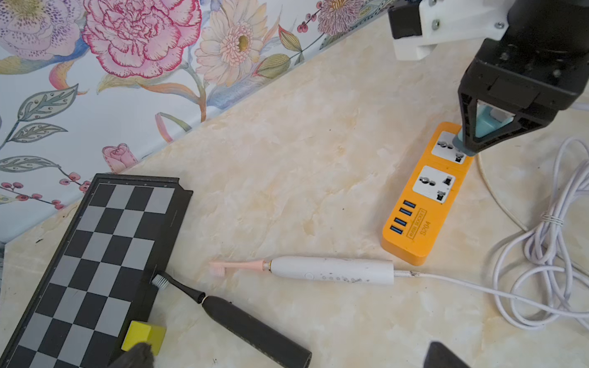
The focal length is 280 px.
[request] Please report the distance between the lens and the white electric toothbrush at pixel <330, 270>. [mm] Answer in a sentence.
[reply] The white electric toothbrush at pixel <330, 270> appears at a camera distance of 298 mm.
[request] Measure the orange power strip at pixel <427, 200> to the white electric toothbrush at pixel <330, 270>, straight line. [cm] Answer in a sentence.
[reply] The estimated distance from the white electric toothbrush at pixel <330, 270> to the orange power strip at pixel <427, 200> is 12.4 cm.
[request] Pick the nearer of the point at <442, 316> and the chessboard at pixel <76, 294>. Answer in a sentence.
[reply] Of the point at <442, 316> and the chessboard at pixel <76, 294>, the camera is closer to the point at <442, 316>.
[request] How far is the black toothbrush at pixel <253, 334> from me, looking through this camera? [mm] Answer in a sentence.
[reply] The camera is separated from the black toothbrush at pixel <253, 334> by 281 mm.
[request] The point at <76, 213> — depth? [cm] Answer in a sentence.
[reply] From where the picture was taken, the point at <76, 213> is about 40.2 cm away.
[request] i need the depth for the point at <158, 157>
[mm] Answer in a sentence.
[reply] The point at <158, 157> lies at roughly 472 mm from the camera.
